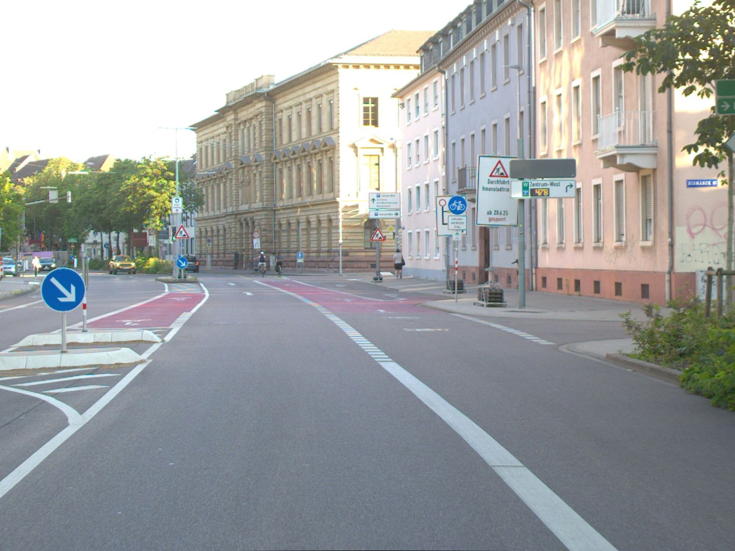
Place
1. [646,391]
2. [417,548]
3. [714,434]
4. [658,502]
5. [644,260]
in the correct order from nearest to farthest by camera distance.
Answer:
[417,548] < [658,502] < [714,434] < [646,391] < [644,260]

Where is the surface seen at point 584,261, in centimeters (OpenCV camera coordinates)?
(739, -49, 5372)

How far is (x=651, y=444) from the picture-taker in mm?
13000

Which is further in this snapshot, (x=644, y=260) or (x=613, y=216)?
(x=613, y=216)

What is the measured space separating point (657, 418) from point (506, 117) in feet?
177

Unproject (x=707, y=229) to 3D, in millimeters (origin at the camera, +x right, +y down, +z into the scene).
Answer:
(8813, -1175, 40814)

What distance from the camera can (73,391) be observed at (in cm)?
1727

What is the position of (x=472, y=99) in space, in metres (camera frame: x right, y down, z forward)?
(5.19, -8.58, 77.39)

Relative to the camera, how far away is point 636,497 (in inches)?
403

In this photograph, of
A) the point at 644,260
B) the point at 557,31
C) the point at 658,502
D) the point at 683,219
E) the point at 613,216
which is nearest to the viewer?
the point at 658,502

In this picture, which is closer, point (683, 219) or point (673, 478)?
point (673, 478)

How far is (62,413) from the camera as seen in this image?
14981mm

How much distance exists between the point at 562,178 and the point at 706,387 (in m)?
25.7

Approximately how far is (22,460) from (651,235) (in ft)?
115

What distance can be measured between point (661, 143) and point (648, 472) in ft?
111

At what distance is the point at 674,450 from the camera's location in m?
12.7

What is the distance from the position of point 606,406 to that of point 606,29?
35187 millimetres

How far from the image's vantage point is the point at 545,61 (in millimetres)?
59634

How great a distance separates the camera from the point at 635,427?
14.2 metres

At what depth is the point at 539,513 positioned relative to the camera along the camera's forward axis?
9.35 meters

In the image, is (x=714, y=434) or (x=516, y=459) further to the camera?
(x=714, y=434)

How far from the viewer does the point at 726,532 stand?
883cm

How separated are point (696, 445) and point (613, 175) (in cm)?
3681
